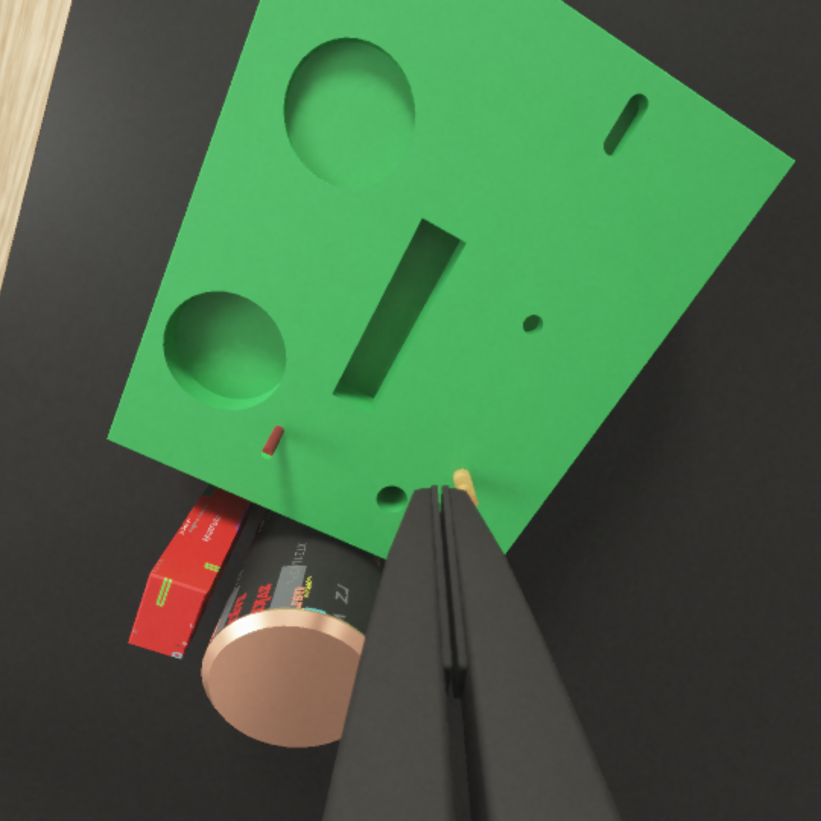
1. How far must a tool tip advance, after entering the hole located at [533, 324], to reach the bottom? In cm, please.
Approx. 0.6 centimetres.
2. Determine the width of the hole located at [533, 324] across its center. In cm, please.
Approx. 0.8 centimetres.
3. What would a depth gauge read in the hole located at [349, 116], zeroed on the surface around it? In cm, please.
Approx. 0.4 centimetres.
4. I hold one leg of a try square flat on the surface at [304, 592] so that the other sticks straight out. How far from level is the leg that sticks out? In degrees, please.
Approx. 0 degrees.
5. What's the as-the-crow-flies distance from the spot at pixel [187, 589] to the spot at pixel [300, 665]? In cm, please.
Approx. 5.2 centimetres.
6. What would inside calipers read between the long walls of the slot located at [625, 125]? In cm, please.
Approx. 0.7 centimetres.
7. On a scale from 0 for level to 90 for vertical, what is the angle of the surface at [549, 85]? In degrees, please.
Approx. 0 degrees.
